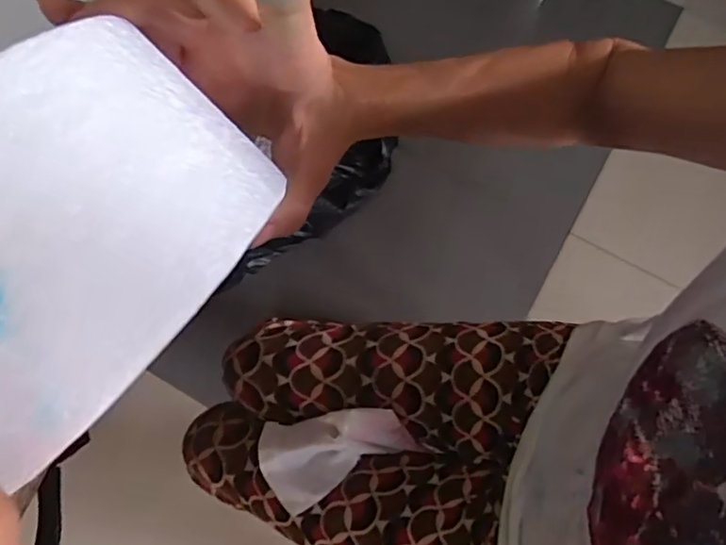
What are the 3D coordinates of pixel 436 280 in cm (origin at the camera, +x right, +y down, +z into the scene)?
(13.5, 1.5, 111.7)

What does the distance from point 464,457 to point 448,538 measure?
74mm

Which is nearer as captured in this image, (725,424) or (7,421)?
(7,421)

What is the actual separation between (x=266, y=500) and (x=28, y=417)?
43.4cm

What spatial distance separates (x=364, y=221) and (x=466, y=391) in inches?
21.96

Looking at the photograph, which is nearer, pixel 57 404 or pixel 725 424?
pixel 57 404

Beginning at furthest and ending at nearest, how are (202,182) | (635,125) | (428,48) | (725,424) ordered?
(428,48) > (635,125) > (725,424) > (202,182)

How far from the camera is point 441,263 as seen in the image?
1.11 meters

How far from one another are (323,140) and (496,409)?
0.35 metres

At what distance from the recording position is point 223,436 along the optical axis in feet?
1.88

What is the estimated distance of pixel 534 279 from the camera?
1.14 m

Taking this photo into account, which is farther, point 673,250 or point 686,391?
point 673,250

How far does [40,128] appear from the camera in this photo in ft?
0.47

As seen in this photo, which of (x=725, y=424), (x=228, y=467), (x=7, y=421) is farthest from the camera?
(x=228, y=467)

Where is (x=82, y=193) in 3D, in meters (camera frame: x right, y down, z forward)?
(-0.068, -0.019, 0.146)

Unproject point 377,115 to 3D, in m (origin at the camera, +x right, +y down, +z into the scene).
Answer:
(0.007, -0.078, 0.301)

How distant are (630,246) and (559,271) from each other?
129 mm

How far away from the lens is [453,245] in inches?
43.32

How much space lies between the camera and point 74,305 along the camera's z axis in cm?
14.3

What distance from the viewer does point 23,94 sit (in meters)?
0.14

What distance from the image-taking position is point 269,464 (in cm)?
52.1

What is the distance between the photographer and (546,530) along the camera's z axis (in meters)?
0.45

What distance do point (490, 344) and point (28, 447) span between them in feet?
1.44
